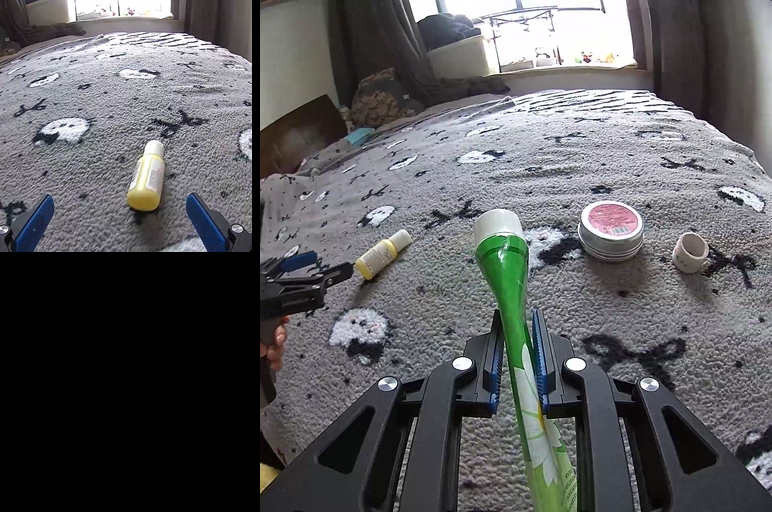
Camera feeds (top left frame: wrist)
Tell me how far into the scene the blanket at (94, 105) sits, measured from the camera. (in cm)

28.2

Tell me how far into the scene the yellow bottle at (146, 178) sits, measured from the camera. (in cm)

14.7

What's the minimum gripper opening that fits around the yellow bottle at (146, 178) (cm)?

2.9

